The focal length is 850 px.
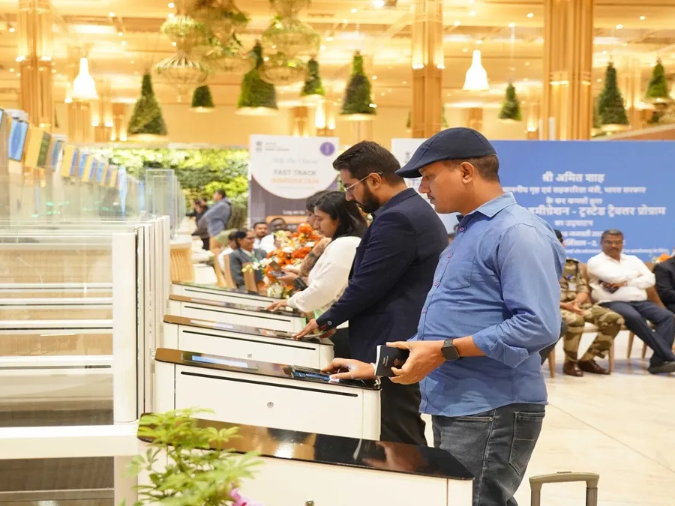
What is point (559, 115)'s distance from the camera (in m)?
15.4

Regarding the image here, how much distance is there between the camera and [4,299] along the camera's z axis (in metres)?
2.42

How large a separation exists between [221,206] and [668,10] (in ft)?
34.2

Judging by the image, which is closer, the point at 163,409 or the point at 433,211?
the point at 163,409

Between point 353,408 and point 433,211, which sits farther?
point 433,211

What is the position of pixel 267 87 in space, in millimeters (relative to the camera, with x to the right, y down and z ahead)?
(-1169, -2761, 14133)

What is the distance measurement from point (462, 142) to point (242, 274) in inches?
275

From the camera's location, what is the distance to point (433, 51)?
55.7 feet

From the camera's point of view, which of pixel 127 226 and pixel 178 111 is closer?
pixel 127 226

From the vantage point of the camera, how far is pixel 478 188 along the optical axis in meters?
2.06

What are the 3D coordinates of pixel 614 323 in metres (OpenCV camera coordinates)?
(2.36, 0.60, 7.33)

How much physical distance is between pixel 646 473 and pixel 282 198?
674 cm

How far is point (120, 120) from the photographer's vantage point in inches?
1218

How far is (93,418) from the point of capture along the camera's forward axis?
201 cm

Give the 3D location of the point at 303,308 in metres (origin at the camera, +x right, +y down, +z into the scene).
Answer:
(-0.15, 0.24, 3.69)

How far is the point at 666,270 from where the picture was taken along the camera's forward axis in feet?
26.2

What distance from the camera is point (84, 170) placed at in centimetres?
1467

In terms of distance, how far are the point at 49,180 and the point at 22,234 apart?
7361mm

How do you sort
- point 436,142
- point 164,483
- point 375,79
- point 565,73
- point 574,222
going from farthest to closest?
point 375,79
point 565,73
point 574,222
point 436,142
point 164,483

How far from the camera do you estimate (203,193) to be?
2463 centimetres

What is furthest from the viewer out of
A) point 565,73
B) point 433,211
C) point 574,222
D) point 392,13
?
point 392,13

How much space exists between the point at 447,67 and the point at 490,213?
23949 millimetres

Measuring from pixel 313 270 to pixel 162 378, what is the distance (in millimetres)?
1554
